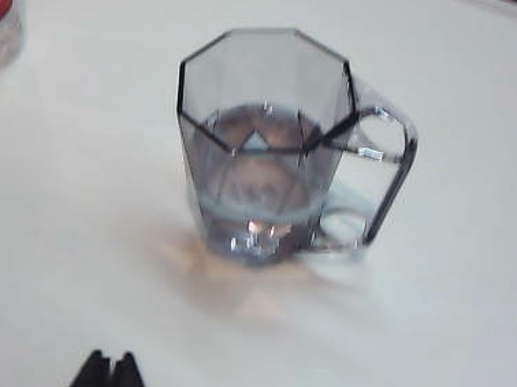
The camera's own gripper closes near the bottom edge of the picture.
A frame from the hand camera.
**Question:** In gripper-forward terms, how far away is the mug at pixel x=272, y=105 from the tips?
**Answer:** 22.4 cm

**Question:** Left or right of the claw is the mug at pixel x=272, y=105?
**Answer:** right

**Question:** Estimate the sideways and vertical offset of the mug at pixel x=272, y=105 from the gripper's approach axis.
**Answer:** 5.6 cm right, 7.4 cm down

